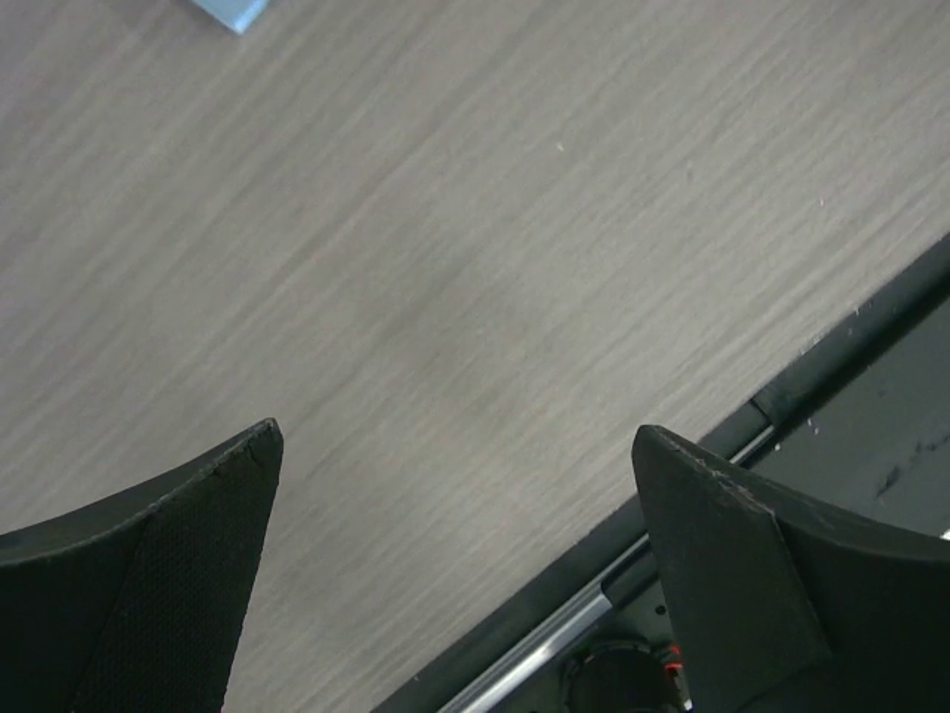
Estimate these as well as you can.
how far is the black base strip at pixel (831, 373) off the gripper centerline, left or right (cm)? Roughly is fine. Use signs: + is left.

-21

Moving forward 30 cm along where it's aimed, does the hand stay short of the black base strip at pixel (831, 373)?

No.

